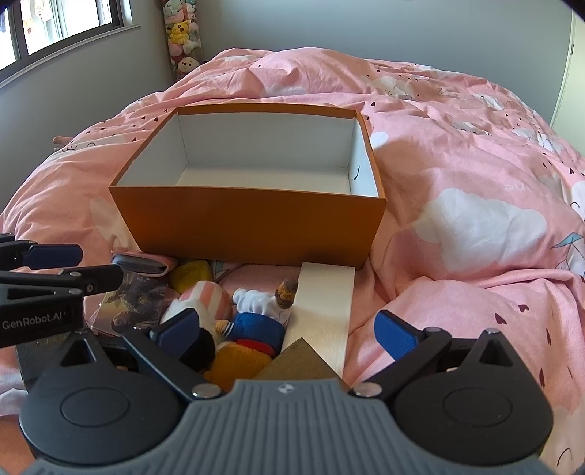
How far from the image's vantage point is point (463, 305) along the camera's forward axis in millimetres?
192

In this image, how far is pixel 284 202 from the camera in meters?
0.249

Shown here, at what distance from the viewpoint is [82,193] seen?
318 millimetres

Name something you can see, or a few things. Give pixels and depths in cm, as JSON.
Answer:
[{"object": "soft doll", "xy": [261, 318], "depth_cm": 23.4}, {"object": "flat white carton", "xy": [324, 311], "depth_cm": 25.9}]

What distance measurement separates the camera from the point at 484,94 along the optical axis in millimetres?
817

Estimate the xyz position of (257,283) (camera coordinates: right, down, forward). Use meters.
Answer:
(-0.035, 0.042, 0.316)

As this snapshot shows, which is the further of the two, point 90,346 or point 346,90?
point 346,90

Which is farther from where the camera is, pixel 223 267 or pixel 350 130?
pixel 350 130

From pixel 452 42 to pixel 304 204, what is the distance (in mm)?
2125

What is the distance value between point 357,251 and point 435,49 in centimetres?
205.0

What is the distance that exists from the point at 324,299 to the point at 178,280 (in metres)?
0.179

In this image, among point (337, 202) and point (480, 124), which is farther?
point (480, 124)

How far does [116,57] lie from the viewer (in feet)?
3.844

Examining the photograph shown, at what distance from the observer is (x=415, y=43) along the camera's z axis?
1391mm

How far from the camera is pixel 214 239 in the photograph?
0.302 meters

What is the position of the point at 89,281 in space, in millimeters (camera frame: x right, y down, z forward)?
(-118, 21, 133)

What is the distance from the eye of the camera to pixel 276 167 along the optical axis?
0.458m

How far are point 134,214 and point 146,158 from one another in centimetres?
10.1
